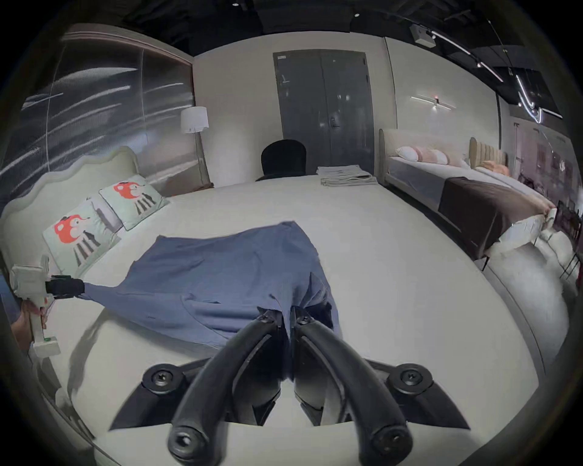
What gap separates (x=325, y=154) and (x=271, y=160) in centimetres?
115.7

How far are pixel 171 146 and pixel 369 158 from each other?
9.620ft

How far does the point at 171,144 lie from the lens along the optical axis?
1681 millimetres

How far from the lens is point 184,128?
1604 millimetres

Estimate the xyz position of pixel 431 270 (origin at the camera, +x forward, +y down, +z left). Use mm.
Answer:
(286, 78, -299)

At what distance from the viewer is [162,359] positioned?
0.547 feet

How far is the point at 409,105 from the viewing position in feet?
6.102

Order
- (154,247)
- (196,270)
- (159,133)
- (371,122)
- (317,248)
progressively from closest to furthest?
1. (196,270)
2. (317,248)
3. (154,247)
4. (159,133)
5. (371,122)

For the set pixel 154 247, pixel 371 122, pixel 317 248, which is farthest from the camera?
pixel 371 122

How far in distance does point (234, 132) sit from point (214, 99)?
710 mm

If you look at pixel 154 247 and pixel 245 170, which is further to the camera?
pixel 245 170

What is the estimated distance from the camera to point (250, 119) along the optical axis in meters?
2.185

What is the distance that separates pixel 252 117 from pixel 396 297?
278.9cm

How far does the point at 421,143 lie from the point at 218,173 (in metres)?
3.327

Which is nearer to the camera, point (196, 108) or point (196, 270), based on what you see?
point (196, 270)

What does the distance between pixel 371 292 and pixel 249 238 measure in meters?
0.321

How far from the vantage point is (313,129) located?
7.491 feet

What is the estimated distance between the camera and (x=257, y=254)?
37.9 centimetres

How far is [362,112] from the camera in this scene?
6.843 ft

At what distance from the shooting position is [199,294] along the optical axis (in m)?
0.267

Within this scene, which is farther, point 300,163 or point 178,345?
point 300,163

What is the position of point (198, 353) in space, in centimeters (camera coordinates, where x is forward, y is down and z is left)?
(18.3, 17.0, 13.2)

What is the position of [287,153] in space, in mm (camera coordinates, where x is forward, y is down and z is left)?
(1676, -834, 47)
